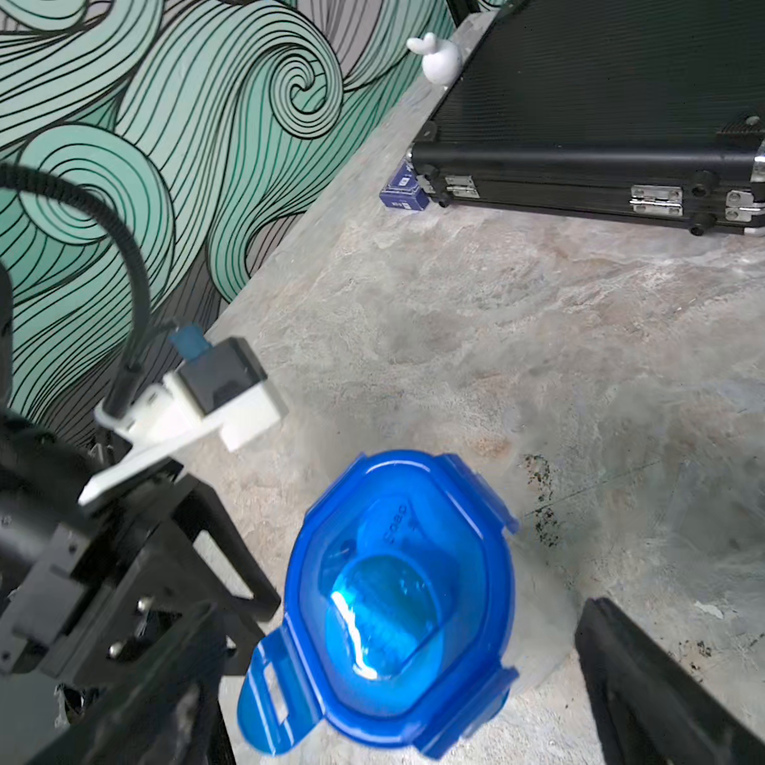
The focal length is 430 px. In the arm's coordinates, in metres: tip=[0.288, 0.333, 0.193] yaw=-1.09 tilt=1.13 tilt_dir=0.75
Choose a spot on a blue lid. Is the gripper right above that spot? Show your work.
Blue lid: pixel (387, 644)
Going straight down, the gripper lands at: (475, 643)
Error right in the image ~ -0.027 m
Error up in the image ~ 0.000 m
Image right, in the arm's axes = (cos(yaw), sin(yaw)) = (cos(-1.09), sin(-1.09)) = (0.462, -0.887)
Image up, in the arm's axes = (-sin(yaw), cos(yaw)) = (0.887, 0.462)
Move = error right * image right + error up * image up = -0.027 * (0.462, -0.887) + 0.000 * (0.887, 0.462) = (-0.012, 0.024) m
Goal = tip + move = (0.288, 0.333) + (-0.012, 0.024) = (0.276, 0.357) m
Length of the move = sqrt((-0.012)**2 + 0.024**2) = 0.027 m
Lined up (within 0.02 m)? 0.027 >= 0.02, so no
